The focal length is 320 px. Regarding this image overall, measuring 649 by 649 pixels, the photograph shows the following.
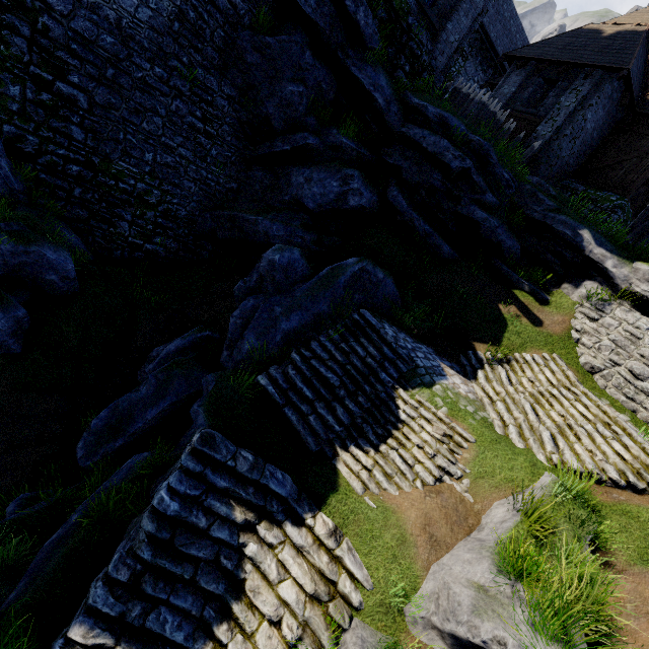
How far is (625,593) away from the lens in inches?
216

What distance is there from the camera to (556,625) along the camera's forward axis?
4.14 metres

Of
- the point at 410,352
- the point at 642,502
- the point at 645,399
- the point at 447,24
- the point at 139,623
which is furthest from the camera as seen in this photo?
the point at 447,24

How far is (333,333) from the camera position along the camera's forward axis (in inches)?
355

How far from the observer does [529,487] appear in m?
6.59

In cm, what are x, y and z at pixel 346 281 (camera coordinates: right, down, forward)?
(67, -132, 993)

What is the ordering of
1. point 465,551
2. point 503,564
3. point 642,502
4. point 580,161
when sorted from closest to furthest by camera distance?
point 503,564 → point 465,551 → point 642,502 → point 580,161

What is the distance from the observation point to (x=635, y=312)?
1127 cm

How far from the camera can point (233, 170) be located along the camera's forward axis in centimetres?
1278

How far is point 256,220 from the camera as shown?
1212cm

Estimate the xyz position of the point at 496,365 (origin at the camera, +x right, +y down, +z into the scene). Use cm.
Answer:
(581, 139, 1098)

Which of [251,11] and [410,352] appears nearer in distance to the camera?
[410,352]

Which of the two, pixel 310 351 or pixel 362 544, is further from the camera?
pixel 310 351

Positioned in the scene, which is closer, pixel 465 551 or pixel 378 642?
pixel 378 642

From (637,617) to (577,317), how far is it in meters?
9.53

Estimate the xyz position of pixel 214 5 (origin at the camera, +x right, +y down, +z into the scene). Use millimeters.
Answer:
(-3438, -9966, 10141)

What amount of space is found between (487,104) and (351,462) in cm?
1612

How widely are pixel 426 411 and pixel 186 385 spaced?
22.1 feet

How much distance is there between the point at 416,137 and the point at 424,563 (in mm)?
12684

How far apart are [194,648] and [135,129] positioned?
1357cm

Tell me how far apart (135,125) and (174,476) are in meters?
11.3

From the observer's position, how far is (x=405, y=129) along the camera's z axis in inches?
468

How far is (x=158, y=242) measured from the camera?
12.9 metres
